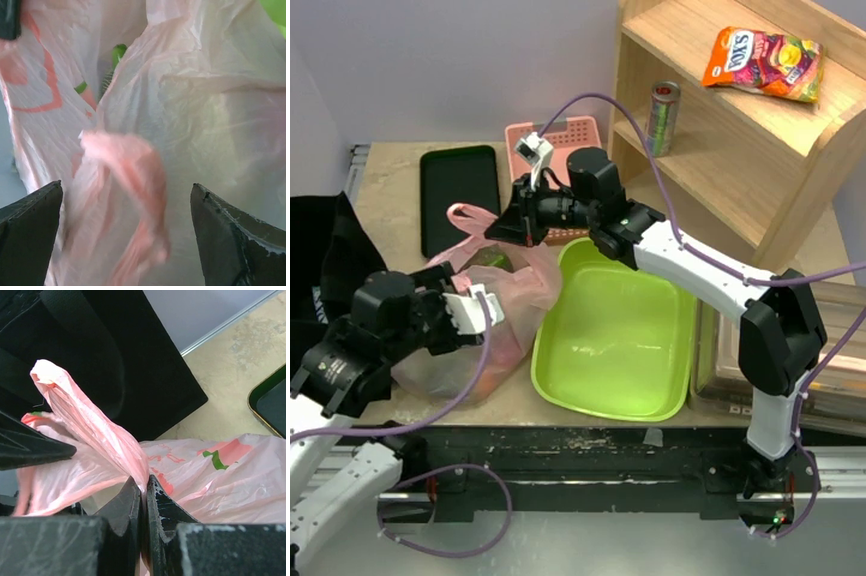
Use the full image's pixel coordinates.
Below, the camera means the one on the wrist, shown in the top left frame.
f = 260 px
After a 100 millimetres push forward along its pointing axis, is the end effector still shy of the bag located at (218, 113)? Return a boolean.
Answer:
false
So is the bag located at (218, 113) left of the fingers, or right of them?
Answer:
right
